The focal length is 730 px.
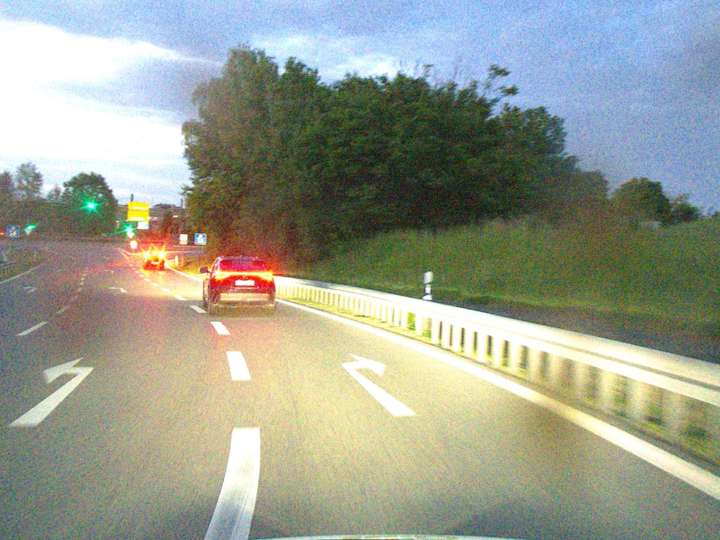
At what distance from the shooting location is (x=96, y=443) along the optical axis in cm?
622

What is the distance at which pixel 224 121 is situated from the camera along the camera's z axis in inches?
2380

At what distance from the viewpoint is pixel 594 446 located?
6.14 metres

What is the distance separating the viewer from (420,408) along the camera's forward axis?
778 centimetres

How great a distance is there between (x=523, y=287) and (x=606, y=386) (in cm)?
656

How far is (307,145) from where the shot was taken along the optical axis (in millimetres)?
35564

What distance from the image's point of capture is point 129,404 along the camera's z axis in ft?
26.2

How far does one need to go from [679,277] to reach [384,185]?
23.1 m

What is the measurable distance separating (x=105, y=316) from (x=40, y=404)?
499 inches

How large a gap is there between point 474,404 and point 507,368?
110 inches

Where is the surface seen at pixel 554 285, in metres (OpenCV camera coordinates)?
(3.64, 0.27, 13.55)

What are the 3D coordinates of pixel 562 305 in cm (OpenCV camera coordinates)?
(338, 56, 1213)

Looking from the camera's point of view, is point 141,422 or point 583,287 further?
point 583,287

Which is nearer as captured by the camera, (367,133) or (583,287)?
(583,287)

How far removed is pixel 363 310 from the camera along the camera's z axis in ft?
70.0

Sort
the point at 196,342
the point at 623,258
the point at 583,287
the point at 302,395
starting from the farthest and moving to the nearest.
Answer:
the point at 196,342 → the point at 583,287 → the point at 623,258 → the point at 302,395

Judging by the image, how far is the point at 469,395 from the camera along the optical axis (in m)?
8.51

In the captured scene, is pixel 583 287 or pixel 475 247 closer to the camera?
pixel 583 287

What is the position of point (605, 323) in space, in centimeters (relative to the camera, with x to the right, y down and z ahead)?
(345, 72, 1025)

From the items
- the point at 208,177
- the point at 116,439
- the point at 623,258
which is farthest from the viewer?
the point at 208,177

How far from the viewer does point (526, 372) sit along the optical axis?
10.3 metres

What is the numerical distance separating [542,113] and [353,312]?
6086 cm

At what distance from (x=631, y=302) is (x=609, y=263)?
2500 millimetres
